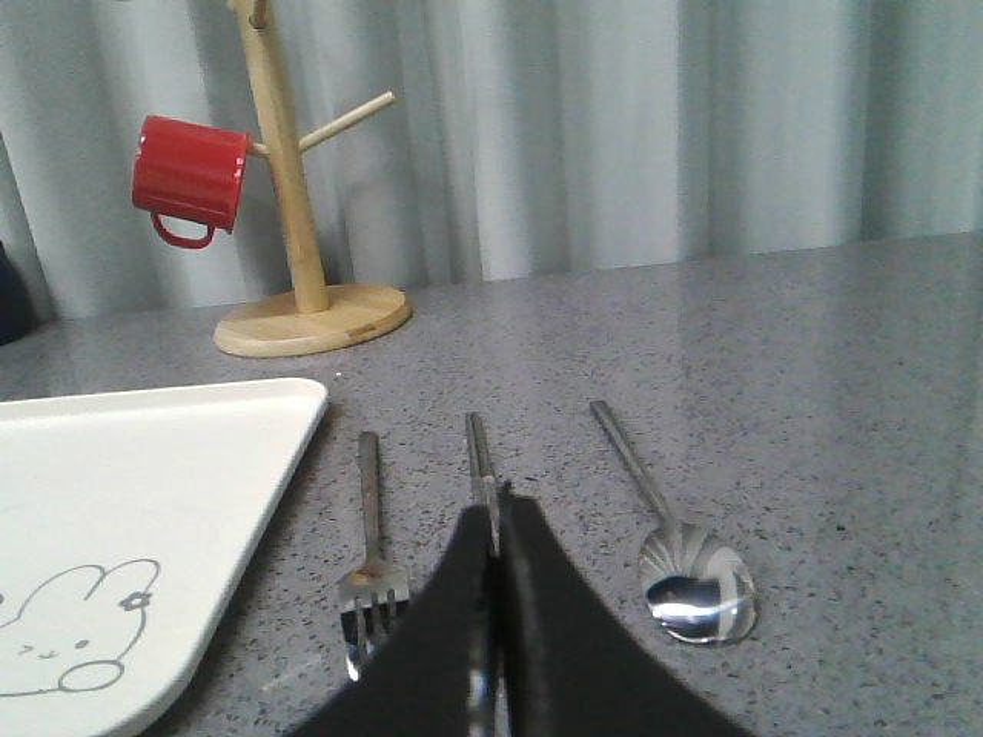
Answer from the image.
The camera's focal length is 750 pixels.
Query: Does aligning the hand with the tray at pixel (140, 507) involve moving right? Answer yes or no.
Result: no
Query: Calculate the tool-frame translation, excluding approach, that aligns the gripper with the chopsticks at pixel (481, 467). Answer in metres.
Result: It's 0.007 metres to the left and 0.105 metres down in the gripper's frame.
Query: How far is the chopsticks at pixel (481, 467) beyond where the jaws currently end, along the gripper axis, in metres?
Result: 0.215 metres ahead.
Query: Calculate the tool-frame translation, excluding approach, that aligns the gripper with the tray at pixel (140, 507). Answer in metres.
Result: The sideways and vertical offset from the gripper's axis to the tray at pixel (140, 507) is 0.163 metres to the left and 0.119 metres down.
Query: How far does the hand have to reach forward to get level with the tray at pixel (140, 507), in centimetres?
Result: Something like 20.3 centimetres.
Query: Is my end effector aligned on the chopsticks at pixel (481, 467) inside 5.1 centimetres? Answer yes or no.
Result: no
